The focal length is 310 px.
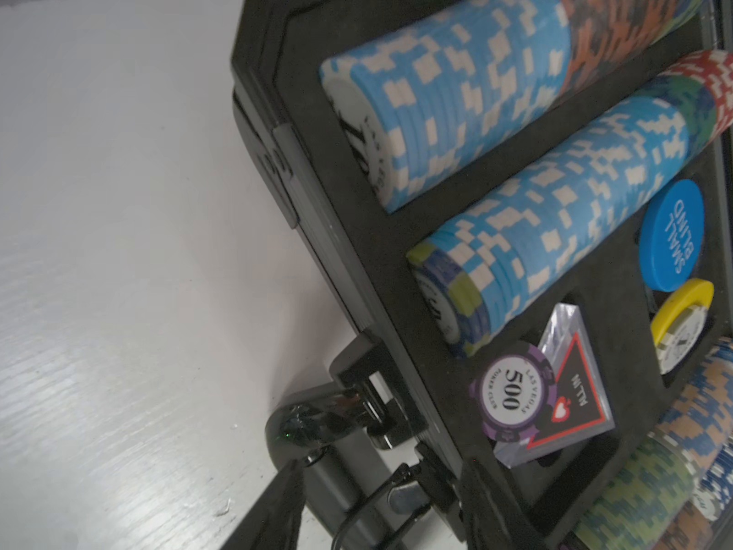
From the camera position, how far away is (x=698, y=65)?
0.510 ft

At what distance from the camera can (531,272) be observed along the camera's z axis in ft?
0.352

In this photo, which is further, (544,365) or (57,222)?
(544,365)

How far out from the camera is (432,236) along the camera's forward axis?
4.14 inches

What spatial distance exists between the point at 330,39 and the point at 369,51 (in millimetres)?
12

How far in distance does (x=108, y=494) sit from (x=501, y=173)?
201 millimetres

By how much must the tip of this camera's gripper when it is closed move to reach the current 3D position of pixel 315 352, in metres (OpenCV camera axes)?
(-0.021, -0.014, 0.063)

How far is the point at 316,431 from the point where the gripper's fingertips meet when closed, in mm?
38

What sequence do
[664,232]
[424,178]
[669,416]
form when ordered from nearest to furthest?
[424,178] → [664,232] → [669,416]

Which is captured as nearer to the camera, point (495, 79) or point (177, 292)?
point (495, 79)

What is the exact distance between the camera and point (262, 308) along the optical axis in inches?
5.67

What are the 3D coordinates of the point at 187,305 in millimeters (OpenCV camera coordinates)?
(-79, 13, 130)

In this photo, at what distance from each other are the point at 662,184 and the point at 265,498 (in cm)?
19.4

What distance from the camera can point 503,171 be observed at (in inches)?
4.71

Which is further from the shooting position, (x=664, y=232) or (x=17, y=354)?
(x=664, y=232)

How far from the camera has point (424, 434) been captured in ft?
0.401

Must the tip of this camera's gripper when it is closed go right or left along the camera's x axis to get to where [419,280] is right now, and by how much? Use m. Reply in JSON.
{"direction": "right", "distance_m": 0.022}

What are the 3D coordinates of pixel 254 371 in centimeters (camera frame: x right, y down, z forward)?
(-5.4, 4.4, 14.4)

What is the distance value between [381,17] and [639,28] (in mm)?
104

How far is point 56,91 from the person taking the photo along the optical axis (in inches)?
4.20

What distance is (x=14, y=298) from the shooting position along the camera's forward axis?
10.6cm

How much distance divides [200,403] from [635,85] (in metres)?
0.243

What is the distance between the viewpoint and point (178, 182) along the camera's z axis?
0.126 m

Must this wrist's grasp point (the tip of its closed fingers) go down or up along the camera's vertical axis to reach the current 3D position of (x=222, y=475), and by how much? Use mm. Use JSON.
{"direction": "down", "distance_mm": 38}

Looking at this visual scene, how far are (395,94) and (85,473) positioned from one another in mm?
176

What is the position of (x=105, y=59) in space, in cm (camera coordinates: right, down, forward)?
(-9.9, -7.6, 11.2)

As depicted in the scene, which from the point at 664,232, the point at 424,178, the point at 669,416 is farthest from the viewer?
the point at 669,416
